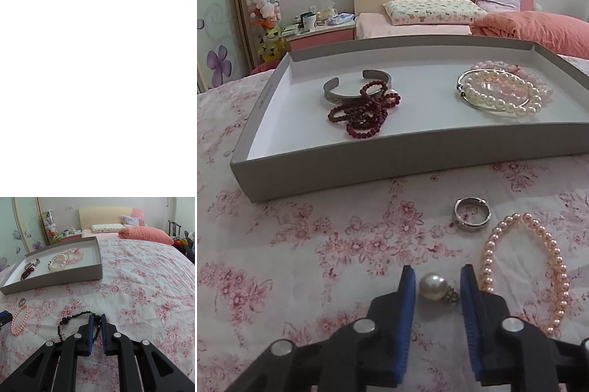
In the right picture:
Q: The white pearl pendant near (433, 287) closer than the grey tray near (439, 158)?
A: yep
Q: The surface at (299, 154) closer than the silver cuff near (350, 86)?
A: yep
Q: The surface at (257, 121) closer than the surface at (312, 284)?
A: nope
